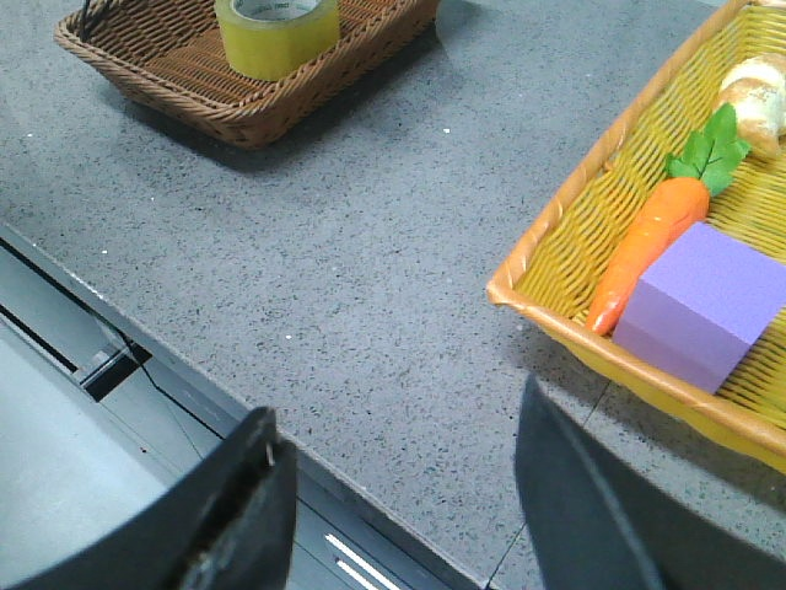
Should a rope on the purple block at [708, 298] be pulled leftwards to centre it in the frame?
a) no b) yes
-> b
Which half of the frame is the worse place to drop a tool that must not touch the croissant, right or left?
a) left b) right
-> b
Which side should I shove the yellow basket at [547, 279] from, left or right, so it slides out of the frame across the closer side edge?
a) left b) right
-> a
Poking the croissant so it moves toward the image's vertical centre line: right or left side?
a) right b) left
-> a
